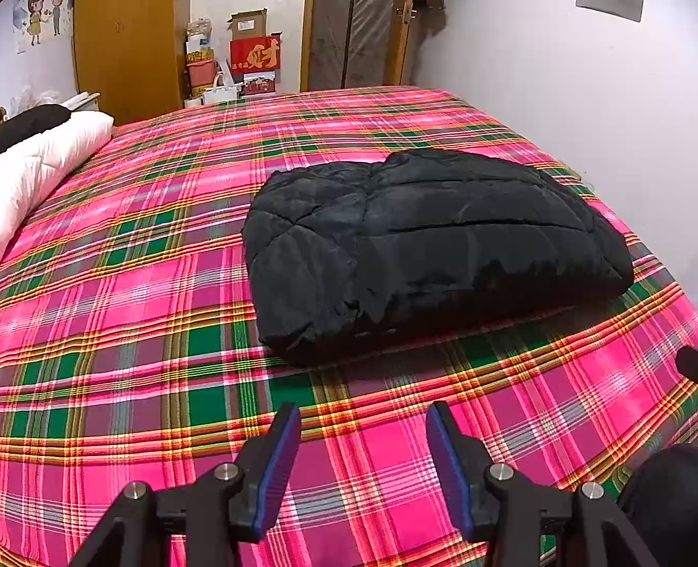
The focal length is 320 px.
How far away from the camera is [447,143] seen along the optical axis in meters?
0.720

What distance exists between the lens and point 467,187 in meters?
0.312

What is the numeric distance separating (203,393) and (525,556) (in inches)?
11.23

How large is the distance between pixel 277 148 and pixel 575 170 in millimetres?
1299

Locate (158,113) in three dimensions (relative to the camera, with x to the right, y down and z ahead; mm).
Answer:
(-1359, -1271, 1801)

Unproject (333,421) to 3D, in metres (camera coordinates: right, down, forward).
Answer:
(-0.013, 0.116, 0.254)

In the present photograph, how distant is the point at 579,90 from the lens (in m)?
0.977

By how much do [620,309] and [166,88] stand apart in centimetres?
258.7

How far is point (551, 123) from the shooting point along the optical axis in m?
1.213

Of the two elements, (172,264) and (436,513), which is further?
(172,264)

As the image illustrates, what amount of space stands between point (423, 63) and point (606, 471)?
2946mm

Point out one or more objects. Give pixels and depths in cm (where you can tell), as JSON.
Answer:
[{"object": "white duvet", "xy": [5, 196]}, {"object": "black quilted jacket", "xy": [429, 243], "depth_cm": 26.6}]

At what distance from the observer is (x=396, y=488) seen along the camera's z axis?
21.3 cm

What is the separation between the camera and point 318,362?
0.897 feet

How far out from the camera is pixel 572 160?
3.784 ft

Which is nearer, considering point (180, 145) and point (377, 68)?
point (180, 145)

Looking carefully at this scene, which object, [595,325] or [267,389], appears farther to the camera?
[595,325]

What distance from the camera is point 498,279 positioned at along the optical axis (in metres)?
0.265
